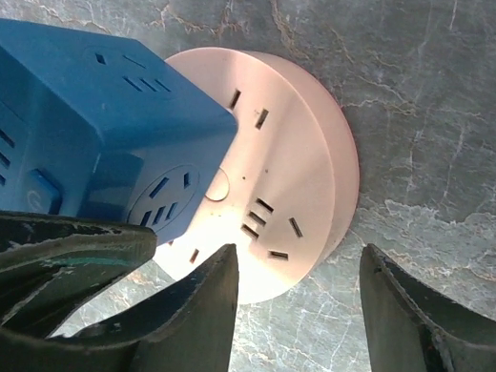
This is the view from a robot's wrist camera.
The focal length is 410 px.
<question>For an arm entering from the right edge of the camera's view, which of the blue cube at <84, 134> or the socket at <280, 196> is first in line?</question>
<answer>The socket</answer>
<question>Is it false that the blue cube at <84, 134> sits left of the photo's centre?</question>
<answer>No</answer>
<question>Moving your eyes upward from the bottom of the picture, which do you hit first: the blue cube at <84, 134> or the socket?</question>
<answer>The socket</answer>
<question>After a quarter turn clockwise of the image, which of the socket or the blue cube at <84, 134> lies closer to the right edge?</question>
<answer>The blue cube</answer>
